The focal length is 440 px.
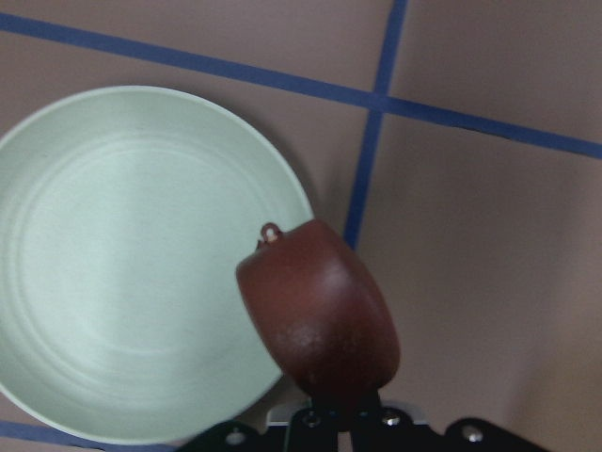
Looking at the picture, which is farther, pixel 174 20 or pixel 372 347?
pixel 174 20

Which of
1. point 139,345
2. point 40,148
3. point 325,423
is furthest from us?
point 139,345

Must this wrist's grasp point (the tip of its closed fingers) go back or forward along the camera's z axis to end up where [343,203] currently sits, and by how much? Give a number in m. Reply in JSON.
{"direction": "forward", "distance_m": 0.111}

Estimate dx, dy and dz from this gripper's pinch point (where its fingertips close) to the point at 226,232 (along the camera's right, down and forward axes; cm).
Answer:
(-6.0, -5.4, 10.3)

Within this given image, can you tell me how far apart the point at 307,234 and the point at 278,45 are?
16.8cm

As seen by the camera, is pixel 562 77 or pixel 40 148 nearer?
pixel 40 148

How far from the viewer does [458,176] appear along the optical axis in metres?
0.277

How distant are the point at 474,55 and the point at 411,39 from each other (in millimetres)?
41

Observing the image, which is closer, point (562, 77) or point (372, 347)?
point (372, 347)

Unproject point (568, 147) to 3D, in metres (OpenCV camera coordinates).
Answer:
(0.171, -0.050, 0.281)

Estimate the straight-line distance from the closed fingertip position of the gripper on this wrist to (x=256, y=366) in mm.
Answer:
109

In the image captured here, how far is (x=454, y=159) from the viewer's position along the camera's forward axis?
276mm

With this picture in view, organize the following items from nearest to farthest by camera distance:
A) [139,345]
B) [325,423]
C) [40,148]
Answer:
[325,423], [40,148], [139,345]

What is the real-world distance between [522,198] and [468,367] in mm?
116

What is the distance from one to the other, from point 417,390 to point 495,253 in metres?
0.102

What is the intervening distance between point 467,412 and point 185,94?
265 millimetres

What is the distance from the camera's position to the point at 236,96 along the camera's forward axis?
0.858ft

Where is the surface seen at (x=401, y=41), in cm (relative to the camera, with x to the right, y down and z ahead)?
(5.9, -11.3, 26.7)

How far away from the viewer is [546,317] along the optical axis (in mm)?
288

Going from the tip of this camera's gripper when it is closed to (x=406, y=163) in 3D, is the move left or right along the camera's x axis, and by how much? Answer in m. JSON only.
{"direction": "right", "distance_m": 0.052}

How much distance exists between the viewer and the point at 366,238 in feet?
0.901

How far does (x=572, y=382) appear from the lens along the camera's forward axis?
0.293m

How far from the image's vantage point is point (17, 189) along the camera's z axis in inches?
9.62

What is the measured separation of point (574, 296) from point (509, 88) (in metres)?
0.144

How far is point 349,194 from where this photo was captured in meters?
0.272

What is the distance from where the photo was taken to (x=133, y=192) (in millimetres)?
258

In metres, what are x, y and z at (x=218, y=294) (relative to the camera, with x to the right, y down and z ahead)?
(-0.053, 0.042, 0.266)
